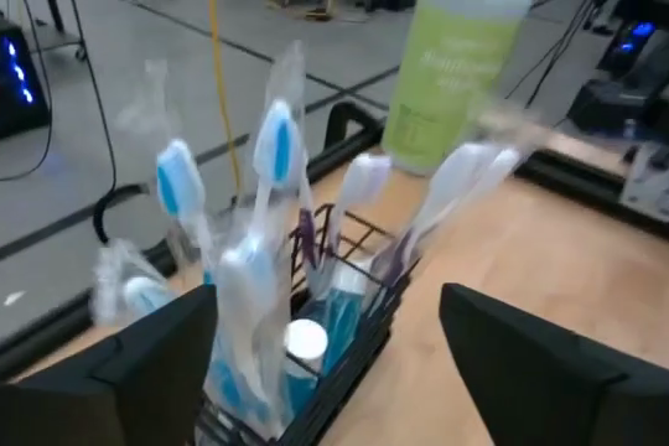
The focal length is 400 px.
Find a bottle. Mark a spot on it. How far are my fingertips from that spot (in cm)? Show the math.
Where the fingertips would meet: at (326, 297), depth ≈ 11.0 cm
Bottle: at (463, 30), depth ≈ 37.2 cm
Ahead = object depth - fingertip depth = 37.2 - 11.0 = 26.2 cm
Right of the fingertips ≈ 15.3 cm
Down from the fingertips ≈ -20.3 cm
Distance = √(ahead² + right² + down²) = √(26.2² + 15.3² + (-20.3)²) = 36.5 cm
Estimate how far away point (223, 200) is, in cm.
173.2
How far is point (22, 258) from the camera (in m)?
1.398
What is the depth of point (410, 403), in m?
0.277
